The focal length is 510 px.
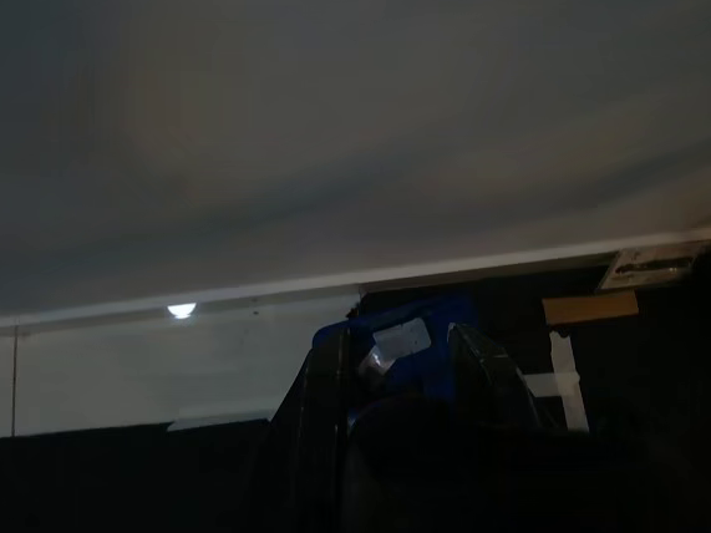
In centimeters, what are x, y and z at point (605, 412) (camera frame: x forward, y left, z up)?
(60.1, -30.3, -17.7)

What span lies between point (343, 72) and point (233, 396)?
48.5 centimetres

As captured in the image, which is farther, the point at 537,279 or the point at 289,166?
the point at 537,279

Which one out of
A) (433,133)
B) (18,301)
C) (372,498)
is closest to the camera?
(372,498)

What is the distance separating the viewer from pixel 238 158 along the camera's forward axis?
305 millimetres

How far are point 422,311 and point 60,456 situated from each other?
0.485 m

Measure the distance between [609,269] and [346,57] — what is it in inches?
18.90

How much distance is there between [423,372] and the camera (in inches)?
23.43

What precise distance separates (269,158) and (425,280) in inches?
12.81

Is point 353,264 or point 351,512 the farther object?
point 353,264

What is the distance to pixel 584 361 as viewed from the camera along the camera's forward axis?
2.005 feet

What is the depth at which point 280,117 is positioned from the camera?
27.3 cm

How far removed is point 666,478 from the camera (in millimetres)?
67

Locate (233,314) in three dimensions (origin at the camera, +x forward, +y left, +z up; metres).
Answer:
(0.644, 0.155, -0.061)

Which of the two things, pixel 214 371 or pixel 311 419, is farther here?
pixel 214 371

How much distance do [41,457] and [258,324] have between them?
0.316 meters

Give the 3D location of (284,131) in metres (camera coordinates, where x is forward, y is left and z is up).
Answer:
(0.284, 0.040, 0.076)

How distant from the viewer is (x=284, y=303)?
63.2cm

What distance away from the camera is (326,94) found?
0.844ft

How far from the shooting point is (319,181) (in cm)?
34.0

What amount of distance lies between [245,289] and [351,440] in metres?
0.506

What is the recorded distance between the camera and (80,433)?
63.4cm

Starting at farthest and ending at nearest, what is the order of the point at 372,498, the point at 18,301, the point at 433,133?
the point at 18,301 > the point at 433,133 > the point at 372,498
